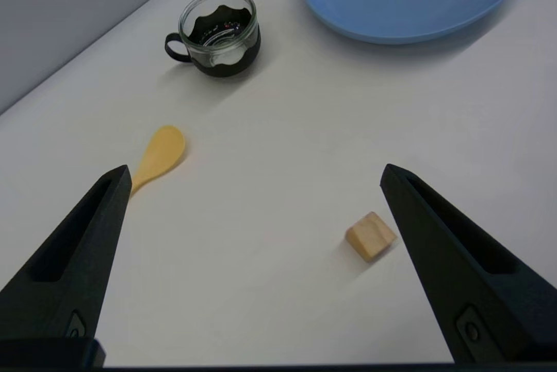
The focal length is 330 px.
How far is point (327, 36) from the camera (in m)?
0.335
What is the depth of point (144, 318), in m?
0.284
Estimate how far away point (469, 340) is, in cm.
7.6
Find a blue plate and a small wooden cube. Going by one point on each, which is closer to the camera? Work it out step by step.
Blue plate: at (373, 21), depth ≈ 32.2 cm
Small wooden cube: at (371, 236), depth ≈ 23.7 cm
Depths: 23.7 < 32.2
Closer to the camera: small wooden cube
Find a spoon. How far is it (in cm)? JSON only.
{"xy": [165, 149], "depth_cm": 32.7}
